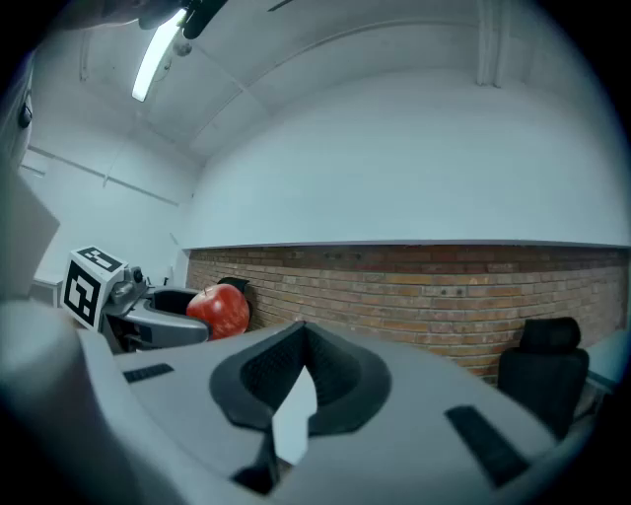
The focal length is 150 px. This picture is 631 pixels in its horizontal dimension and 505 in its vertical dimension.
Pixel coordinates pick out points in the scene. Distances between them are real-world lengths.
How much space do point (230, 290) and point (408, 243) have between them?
71.7 centimetres

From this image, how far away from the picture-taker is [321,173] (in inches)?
32.21

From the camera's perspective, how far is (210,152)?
6.067 ft

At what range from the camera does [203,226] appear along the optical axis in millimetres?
1360

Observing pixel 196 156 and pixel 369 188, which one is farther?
pixel 196 156

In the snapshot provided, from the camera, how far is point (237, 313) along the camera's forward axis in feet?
0.53

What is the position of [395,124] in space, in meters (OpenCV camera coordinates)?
(0.484, -0.764, 0.676)

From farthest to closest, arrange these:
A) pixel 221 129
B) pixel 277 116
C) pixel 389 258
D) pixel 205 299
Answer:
pixel 221 129
pixel 277 116
pixel 389 258
pixel 205 299

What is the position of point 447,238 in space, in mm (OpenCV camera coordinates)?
(547, -54, 502)

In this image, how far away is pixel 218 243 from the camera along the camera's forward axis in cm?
115.3

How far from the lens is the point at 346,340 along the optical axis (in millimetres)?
79

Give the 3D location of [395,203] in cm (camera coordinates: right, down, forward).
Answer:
(36.7, -21.7, 61.8)

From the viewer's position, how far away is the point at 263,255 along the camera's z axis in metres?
1.09

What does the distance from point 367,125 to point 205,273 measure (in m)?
1.99

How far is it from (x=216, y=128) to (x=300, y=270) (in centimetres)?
227.8

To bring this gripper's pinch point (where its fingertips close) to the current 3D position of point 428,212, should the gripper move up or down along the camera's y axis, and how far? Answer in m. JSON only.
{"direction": "up", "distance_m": 0.222}

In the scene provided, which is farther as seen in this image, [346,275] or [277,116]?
[277,116]

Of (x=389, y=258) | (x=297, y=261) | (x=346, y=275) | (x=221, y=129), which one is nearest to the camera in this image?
(x=389, y=258)

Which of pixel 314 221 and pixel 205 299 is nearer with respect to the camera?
pixel 205 299

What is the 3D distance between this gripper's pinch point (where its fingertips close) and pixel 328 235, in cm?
64.5

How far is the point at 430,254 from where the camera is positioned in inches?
24.82

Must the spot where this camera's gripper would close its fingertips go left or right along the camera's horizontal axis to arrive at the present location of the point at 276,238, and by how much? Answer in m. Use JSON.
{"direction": "left", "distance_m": 0.226}

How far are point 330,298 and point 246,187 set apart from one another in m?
1.07

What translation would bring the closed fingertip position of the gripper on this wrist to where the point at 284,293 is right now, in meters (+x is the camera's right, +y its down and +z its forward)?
(-0.197, 0.224, 0.839)

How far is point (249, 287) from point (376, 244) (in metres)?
0.95

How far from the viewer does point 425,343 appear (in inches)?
21.73

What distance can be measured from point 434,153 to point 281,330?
96.5 centimetres
